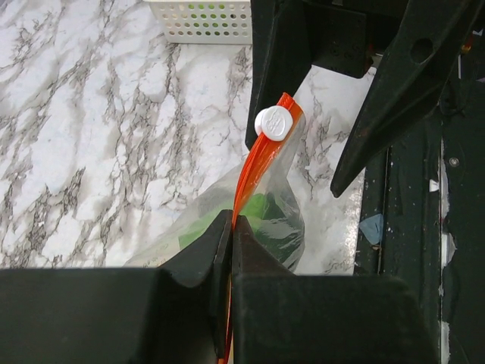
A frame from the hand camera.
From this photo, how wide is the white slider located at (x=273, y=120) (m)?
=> Close to 0.016 m.
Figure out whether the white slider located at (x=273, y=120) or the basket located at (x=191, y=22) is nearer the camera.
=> The white slider sits closer.
